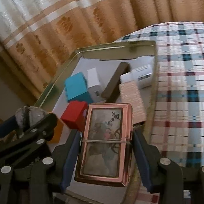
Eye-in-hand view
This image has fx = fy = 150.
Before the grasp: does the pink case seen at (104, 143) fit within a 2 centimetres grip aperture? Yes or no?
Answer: no
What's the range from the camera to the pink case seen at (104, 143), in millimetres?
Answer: 111 millimetres
